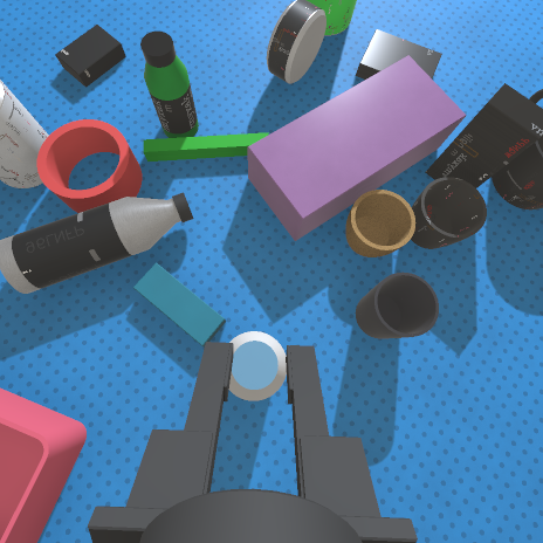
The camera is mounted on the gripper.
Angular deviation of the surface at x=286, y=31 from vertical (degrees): 53
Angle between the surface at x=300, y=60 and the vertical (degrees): 0
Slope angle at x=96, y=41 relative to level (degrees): 0
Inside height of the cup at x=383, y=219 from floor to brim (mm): 45
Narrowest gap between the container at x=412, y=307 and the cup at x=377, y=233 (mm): 31
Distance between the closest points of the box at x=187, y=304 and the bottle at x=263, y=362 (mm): 26
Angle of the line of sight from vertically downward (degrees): 15
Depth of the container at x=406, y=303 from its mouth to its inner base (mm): 69
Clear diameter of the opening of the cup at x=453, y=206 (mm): 61
